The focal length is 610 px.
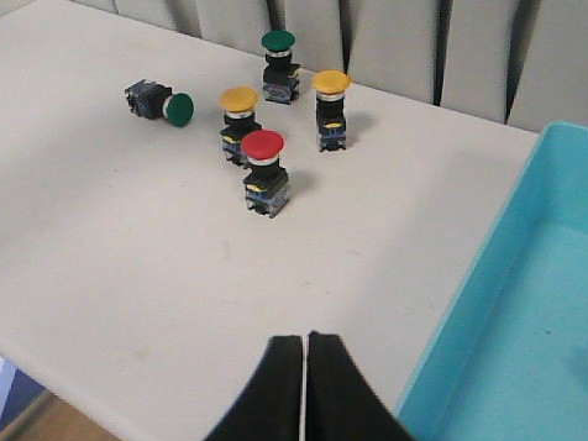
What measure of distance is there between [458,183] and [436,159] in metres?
0.043

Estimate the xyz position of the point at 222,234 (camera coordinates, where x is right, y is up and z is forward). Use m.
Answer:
(-0.067, -0.013, 0.572)

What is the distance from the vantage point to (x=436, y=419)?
0.404 meters

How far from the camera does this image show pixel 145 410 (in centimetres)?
44.4

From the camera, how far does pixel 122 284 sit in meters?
0.534

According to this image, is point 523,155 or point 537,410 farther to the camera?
point 523,155

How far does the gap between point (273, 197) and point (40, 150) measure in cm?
29.5

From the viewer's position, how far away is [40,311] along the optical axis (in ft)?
1.698

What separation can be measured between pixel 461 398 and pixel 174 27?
68.1 centimetres

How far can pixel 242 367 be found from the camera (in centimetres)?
46.6

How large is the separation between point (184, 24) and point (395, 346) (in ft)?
2.031

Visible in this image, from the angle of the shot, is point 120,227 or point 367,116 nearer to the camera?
point 120,227

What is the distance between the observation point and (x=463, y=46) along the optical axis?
642mm

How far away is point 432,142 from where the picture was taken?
2.174 feet

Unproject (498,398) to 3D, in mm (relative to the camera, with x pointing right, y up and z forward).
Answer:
(144, -125, 426)

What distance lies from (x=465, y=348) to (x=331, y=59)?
17.64 inches

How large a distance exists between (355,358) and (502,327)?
11.6 centimetres

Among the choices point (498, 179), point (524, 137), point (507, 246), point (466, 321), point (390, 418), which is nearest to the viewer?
point (390, 418)

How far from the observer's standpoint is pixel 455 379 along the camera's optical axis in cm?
43.1

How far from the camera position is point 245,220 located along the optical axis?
1.919 ft

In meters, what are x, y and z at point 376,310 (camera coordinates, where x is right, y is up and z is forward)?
(0.068, -0.074, 0.498)

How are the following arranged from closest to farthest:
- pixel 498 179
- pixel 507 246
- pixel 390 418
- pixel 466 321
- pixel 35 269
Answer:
1. pixel 390 418
2. pixel 466 321
3. pixel 507 246
4. pixel 35 269
5. pixel 498 179

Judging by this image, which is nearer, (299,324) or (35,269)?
(299,324)
